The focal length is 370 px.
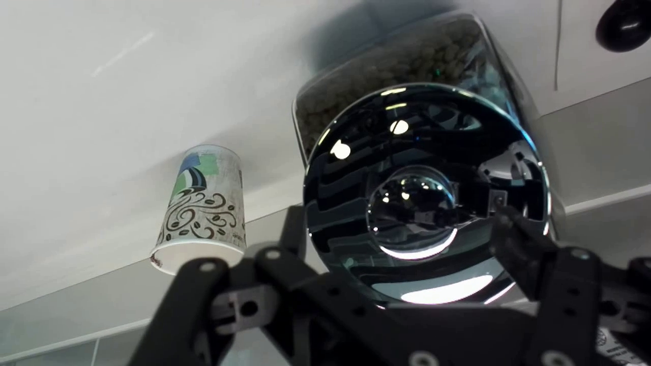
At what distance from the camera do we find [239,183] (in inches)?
14.94

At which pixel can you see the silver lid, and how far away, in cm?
(351, 199), 20.5 cm

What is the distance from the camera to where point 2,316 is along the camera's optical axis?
76.6 centimetres

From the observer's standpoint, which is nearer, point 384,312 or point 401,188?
point 384,312

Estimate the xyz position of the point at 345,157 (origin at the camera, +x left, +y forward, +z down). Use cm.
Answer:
(-1.0, 20.5, -1.5)

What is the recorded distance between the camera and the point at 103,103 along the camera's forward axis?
323mm

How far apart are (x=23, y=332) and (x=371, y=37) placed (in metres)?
0.834

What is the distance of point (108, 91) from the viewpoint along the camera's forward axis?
31.2 centimetres

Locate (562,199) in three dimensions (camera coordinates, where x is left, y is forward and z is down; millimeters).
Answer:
(-216, 345, 14)

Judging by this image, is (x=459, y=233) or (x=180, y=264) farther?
(x=180, y=264)

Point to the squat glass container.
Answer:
[392,65]

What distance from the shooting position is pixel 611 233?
0.323 meters

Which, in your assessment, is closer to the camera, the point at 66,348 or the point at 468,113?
the point at 468,113

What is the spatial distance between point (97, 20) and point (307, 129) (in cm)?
16.6

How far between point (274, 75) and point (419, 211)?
0.182 meters

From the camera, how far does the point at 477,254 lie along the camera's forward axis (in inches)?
7.61

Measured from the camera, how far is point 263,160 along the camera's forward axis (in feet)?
1.327

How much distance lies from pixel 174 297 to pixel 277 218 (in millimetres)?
403

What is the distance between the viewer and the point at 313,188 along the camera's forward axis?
0.212 meters
